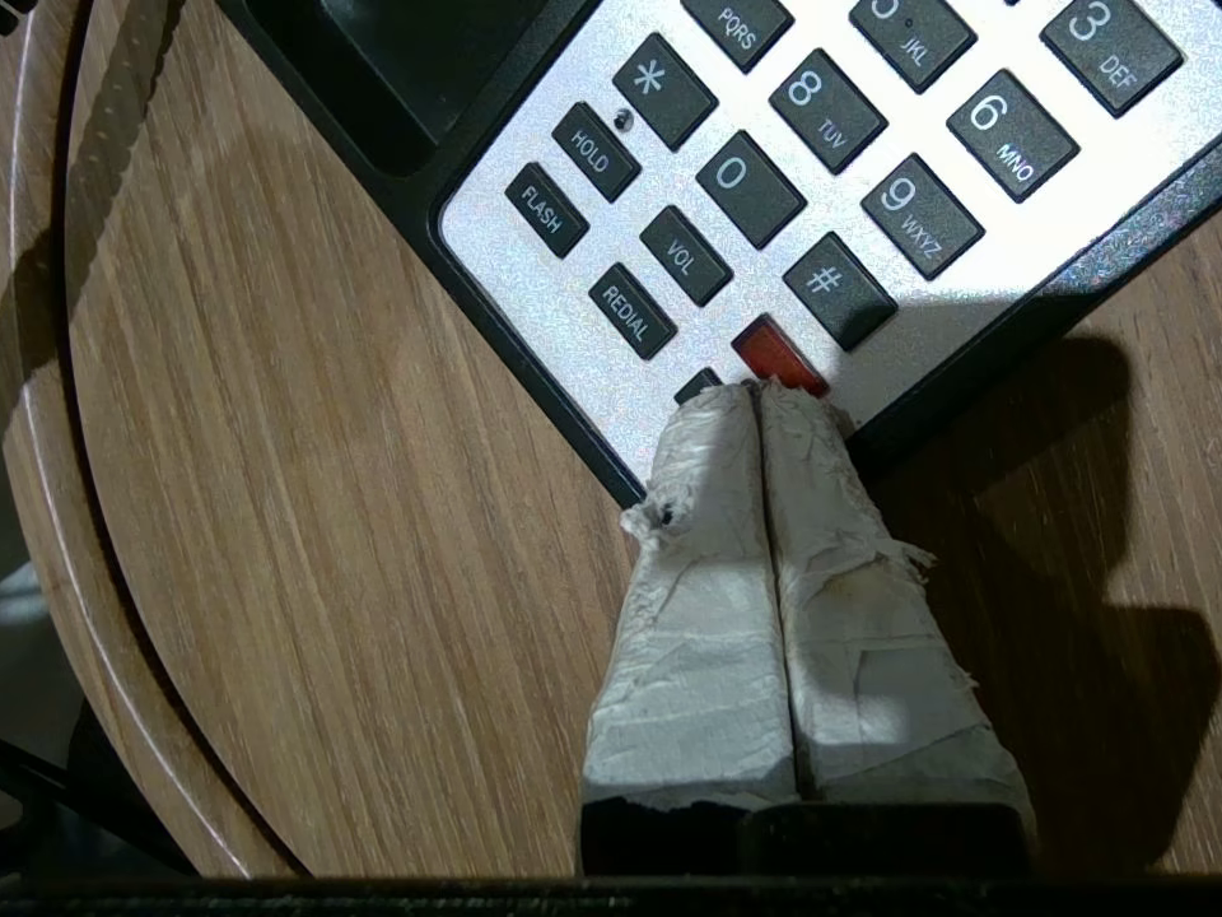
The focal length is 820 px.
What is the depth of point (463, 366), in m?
0.180
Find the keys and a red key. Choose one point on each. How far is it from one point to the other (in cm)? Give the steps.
Keys: at (826, 108), depth ~ 11.7 cm
Red key: at (778, 357), depth ~ 12.7 cm
Offset in the image plane ~ 3.5 cm
Depth offset = 12.7 - 11.7 = 1.0 cm
Distance = sqrt(offset in the image plane**2 + depth offset**2) = sqrt(3.5**2 + 1.0**2) = 3.6 cm
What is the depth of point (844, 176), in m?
0.119
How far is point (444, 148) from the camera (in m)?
0.143
